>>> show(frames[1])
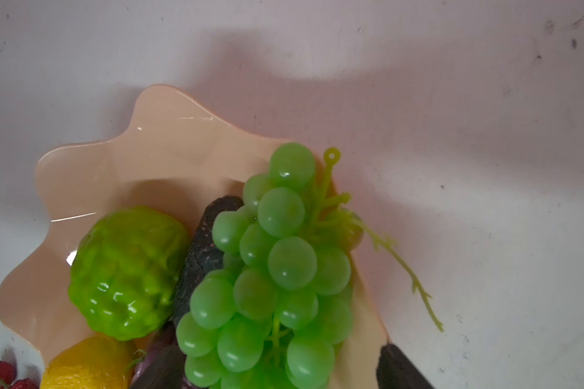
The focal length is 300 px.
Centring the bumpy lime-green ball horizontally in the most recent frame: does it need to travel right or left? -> right
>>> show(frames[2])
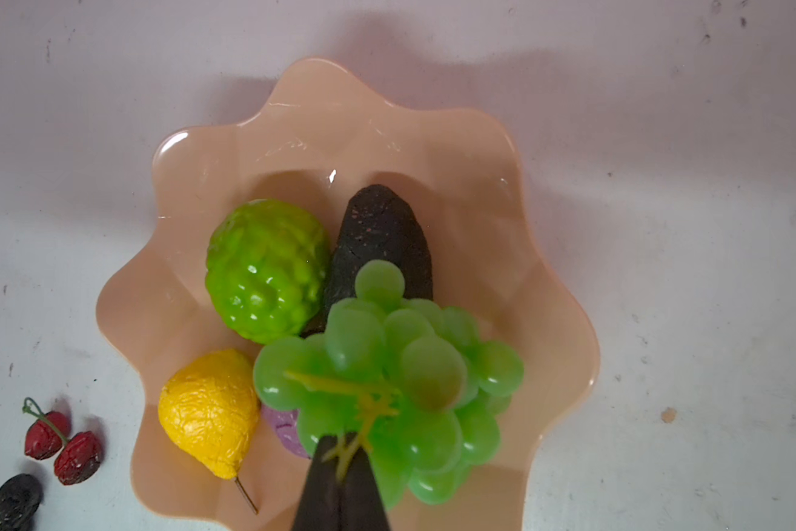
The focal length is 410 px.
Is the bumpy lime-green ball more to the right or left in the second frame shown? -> left
